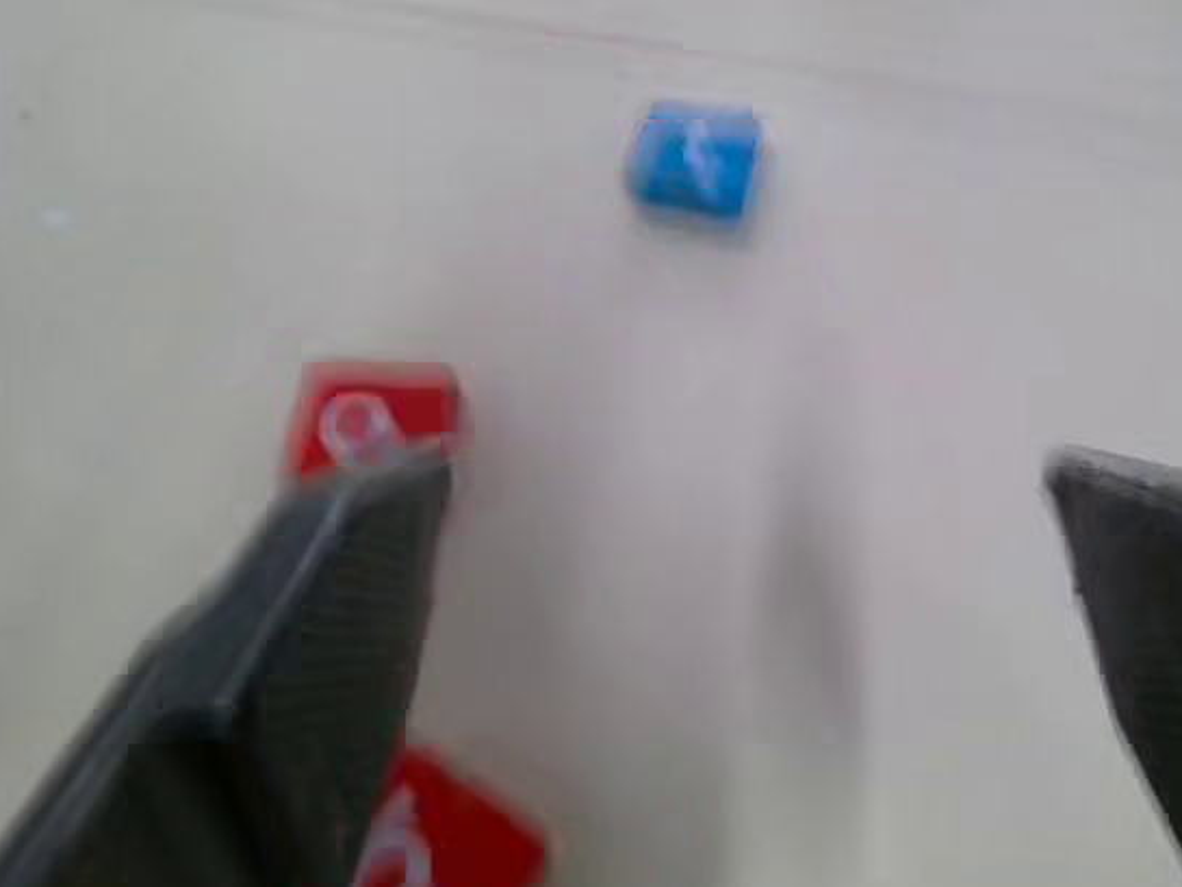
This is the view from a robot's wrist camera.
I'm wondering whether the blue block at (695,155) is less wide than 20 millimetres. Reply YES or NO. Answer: NO
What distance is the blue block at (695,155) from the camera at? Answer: 21 centimetres
